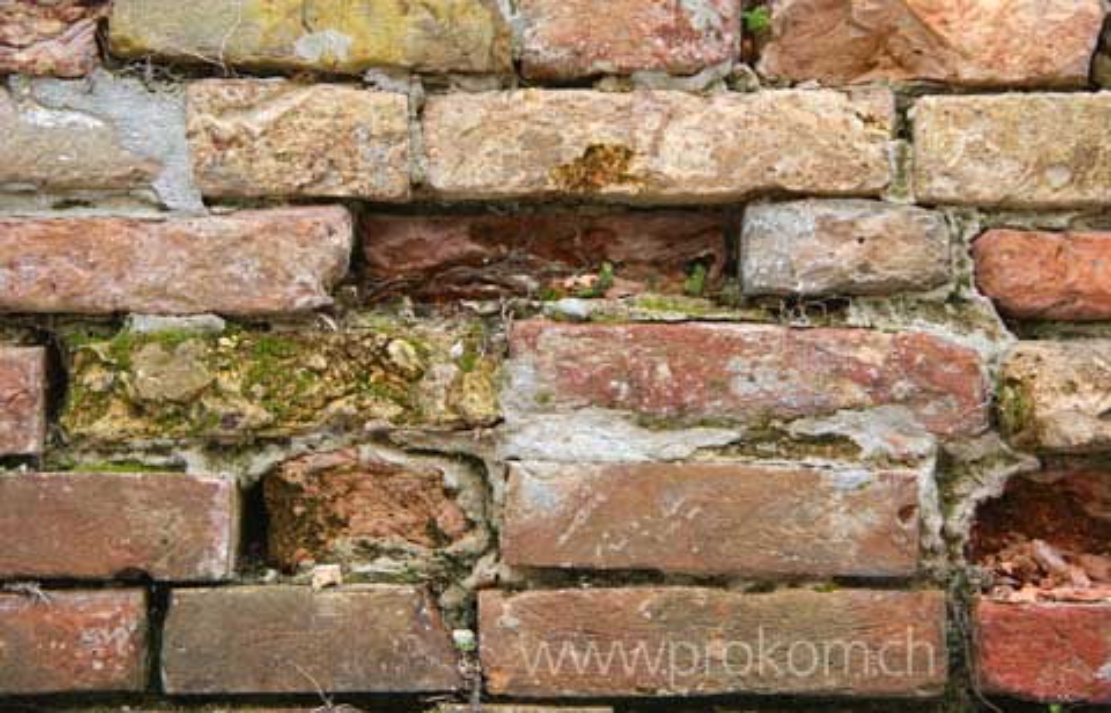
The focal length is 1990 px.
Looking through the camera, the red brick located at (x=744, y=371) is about 109.5 cm away.
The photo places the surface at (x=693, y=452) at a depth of 109.7 cm.
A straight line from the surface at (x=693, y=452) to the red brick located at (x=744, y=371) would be 5.3 cm long.
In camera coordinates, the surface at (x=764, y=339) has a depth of 109.8 cm.
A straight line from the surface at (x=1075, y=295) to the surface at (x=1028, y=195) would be 6.1 cm long.
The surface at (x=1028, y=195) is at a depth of 110.3 cm.
